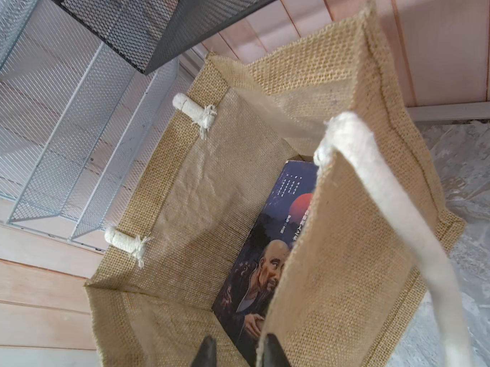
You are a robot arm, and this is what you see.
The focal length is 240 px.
Fingertips: closer than 2 inches to the canvas bag seen at [349, 293]?
[1] No
[2] Yes
=> 1
Tell me the sideways distance I'd have to cover to line up with the navy book seen at [242, 302]. Measure in inches.
=> left 0.1 inches
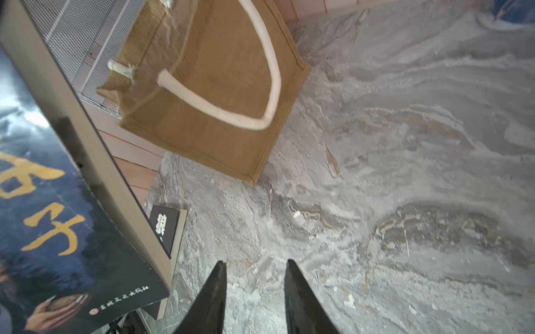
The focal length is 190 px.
Tell me the sideways distance I'd have to cover to line up with the canvas bag seen at [199, 39].
[1] right 2.6 inches
[2] left 2.6 inches
=> 2
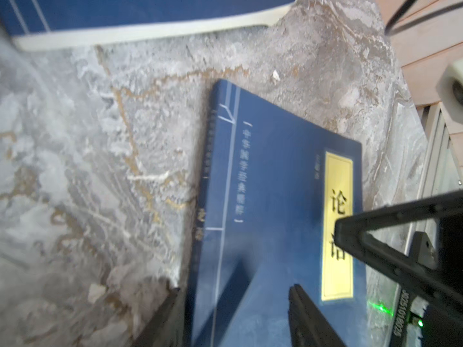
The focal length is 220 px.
Tell me the sideways distance I'd have to cover to line up with the book seen at [90, 10].
[1] right 2.0 inches
[2] left 2.0 inches
=> 2
